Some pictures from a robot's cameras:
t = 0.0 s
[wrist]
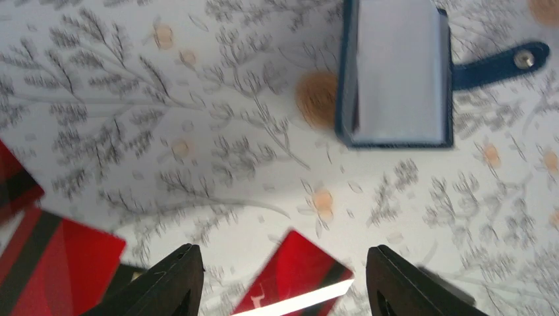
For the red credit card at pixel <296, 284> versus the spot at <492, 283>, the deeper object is the spot at <492, 283>.
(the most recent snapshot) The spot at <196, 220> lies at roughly 16.8 centimeters from the camera.
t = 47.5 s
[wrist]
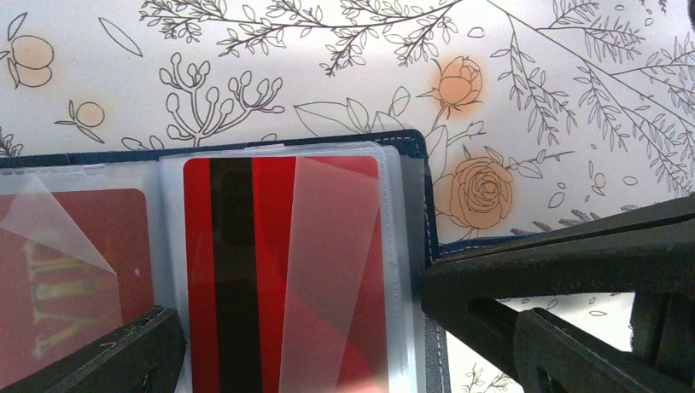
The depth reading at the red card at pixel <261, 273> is 9.9 centimeters.
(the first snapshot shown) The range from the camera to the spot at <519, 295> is 21.1 centimeters.
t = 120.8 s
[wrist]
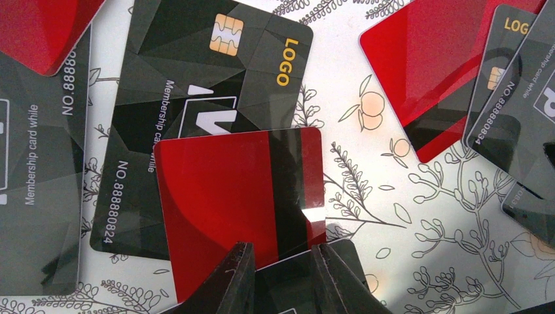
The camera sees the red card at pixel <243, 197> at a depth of 9.4 centimeters.
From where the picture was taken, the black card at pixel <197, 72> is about 8.7 centimeters away.
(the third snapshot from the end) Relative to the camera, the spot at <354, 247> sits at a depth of 18.7 centimeters.
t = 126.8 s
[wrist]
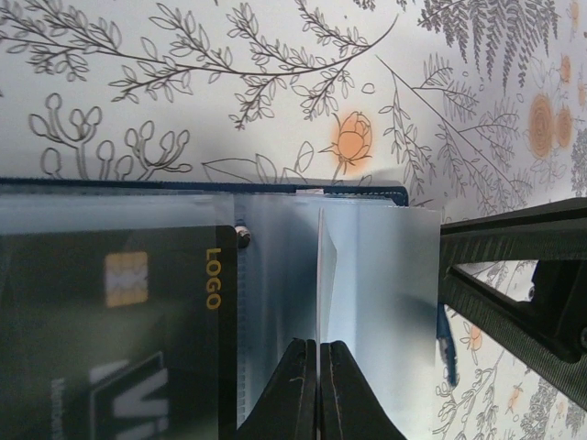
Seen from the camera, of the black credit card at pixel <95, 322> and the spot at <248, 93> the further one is the spot at <248, 93>.
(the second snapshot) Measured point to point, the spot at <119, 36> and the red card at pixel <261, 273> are 7.7 centimeters apart.
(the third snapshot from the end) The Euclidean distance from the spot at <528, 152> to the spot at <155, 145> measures 12.8 centimeters.
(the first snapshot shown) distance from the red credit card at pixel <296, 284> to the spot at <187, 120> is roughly 12.1 centimeters
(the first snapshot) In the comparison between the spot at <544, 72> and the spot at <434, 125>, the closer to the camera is the spot at <434, 125>.
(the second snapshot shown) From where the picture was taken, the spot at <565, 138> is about 14.5 centimeters away.
